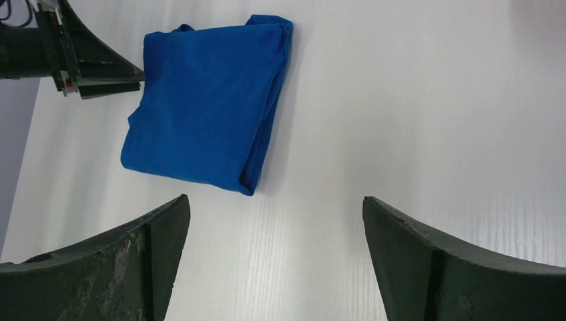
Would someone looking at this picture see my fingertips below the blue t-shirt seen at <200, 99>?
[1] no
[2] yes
2
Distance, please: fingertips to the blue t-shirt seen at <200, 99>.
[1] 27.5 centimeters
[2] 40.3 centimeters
1
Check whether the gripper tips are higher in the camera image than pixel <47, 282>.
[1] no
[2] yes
2
